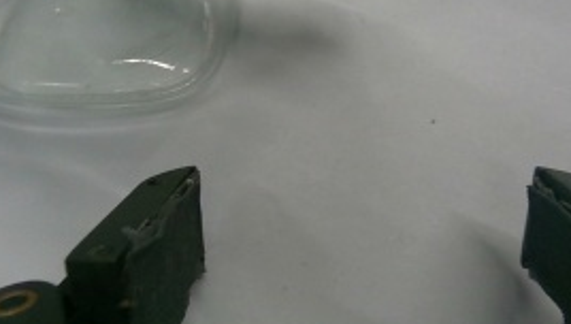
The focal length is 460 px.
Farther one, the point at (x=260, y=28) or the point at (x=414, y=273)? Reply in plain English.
The point at (x=260, y=28), it's more distant.
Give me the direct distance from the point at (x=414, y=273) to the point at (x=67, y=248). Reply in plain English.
It comes to 81mm.
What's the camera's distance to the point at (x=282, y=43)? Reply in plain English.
It's about 139mm away.
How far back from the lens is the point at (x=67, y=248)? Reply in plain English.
Close to 110mm.
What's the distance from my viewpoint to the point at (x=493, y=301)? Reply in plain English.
That's 101mm.
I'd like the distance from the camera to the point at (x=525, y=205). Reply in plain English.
It's about 112mm away.
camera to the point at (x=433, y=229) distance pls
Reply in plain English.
110mm or so.
